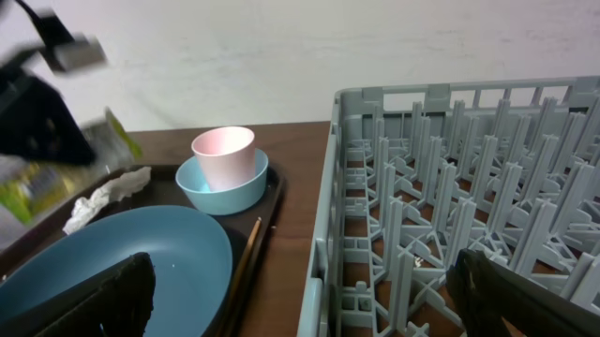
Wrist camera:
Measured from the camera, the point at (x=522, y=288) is 2.7 in away.
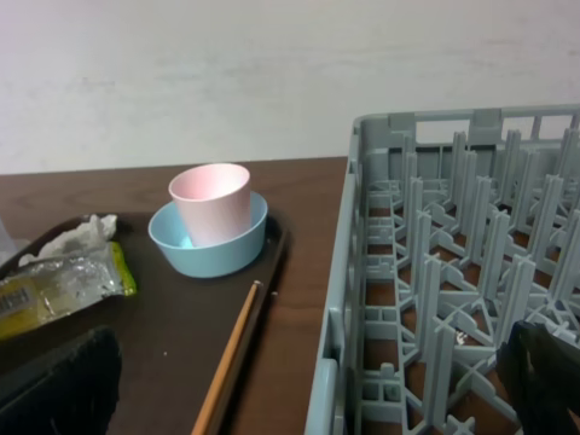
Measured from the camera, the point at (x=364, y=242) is 14.3 in away.
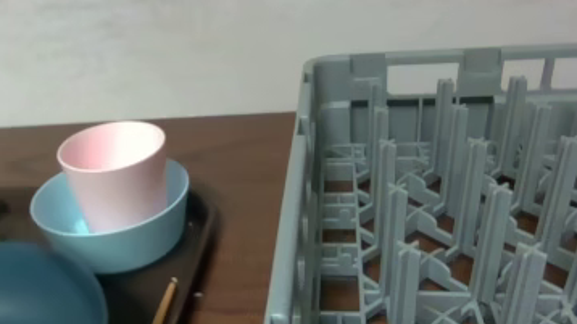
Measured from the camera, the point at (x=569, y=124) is 18.1 in away.
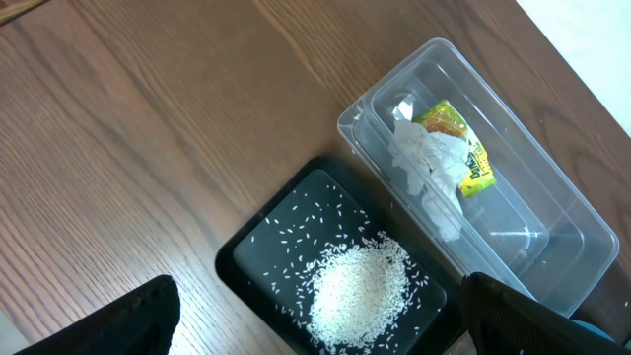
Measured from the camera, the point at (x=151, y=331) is 3.2 in away.
